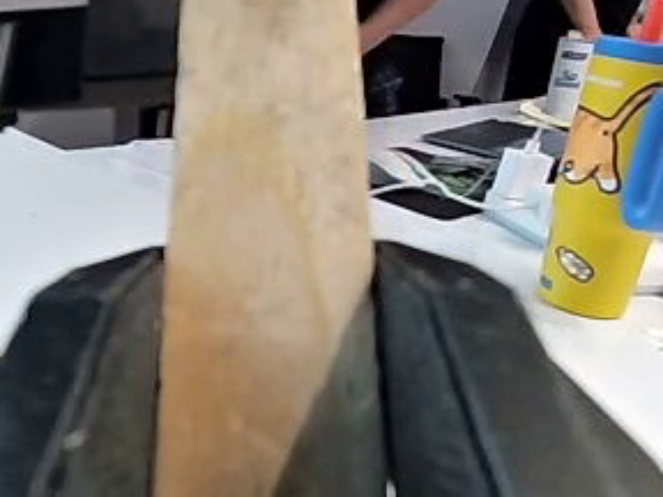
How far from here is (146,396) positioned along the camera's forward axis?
78 millimetres

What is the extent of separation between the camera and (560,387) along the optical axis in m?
0.064

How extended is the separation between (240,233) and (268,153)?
13 mm

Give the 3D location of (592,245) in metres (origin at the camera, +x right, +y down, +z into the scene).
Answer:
(0.192, -0.003, 0.549)

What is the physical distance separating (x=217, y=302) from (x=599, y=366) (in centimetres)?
45.0

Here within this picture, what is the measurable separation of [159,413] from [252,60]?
0.174 ft

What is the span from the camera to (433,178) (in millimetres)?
875

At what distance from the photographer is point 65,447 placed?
2.26 inches

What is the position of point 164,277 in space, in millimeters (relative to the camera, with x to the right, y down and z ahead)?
(-22, 4, 88)

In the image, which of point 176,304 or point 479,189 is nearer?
point 176,304

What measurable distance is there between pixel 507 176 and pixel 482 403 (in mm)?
732

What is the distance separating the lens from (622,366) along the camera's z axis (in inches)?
19.47

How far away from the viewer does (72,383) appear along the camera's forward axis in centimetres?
6.1

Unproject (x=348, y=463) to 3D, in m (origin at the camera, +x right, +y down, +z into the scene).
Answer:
(0.002, 0.025, 0.081)

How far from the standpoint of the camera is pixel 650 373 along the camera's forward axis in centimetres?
49.0

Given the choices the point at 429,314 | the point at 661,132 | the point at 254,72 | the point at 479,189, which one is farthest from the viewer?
the point at 479,189

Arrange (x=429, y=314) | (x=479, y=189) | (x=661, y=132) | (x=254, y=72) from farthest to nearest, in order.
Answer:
(x=479, y=189)
(x=661, y=132)
(x=254, y=72)
(x=429, y=314)

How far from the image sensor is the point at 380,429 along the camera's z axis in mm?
82

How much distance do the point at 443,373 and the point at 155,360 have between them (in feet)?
0.116

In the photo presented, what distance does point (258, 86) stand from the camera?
10.1 cm

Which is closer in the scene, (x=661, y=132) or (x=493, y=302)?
(x=493, y=302)

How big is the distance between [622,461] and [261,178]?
54 mm
